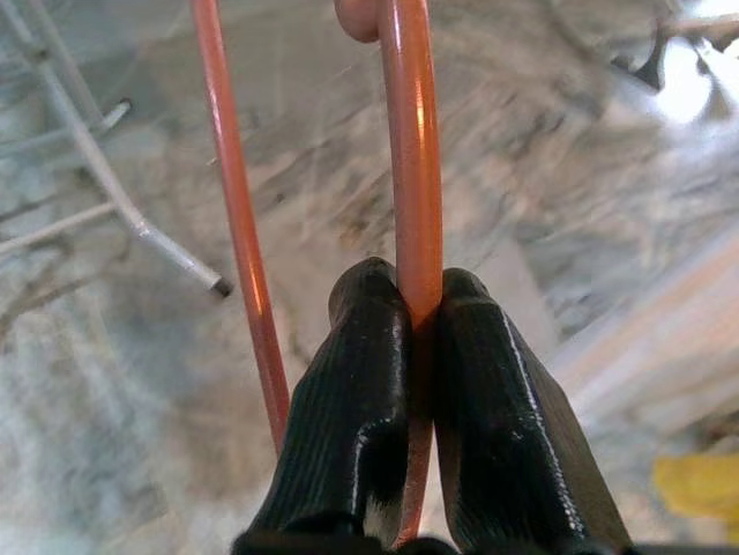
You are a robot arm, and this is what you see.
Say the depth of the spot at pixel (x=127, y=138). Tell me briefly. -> The depth of the spot at pixel (x=127, y=138) is 102.8 centimetres.
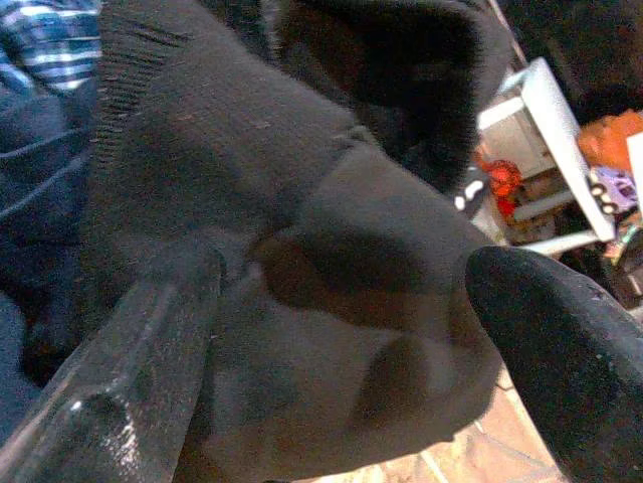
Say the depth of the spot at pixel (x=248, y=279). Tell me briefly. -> The depth of the spot at pixel (x=248, y=279) is 10.9 centimetres.
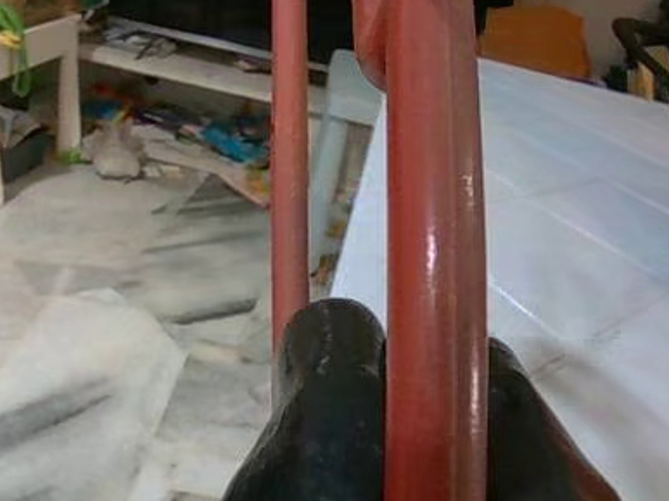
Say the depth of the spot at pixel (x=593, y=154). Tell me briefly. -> The depth of the spot at pixel (x=593, y=154) is 51.9 centimetres.
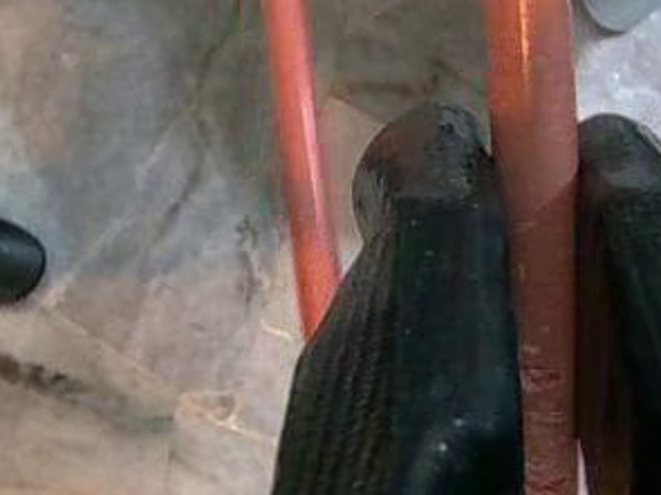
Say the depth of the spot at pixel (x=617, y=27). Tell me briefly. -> The depth of the spot at pixel (x=617, y=27) is 87.2 centimetres.
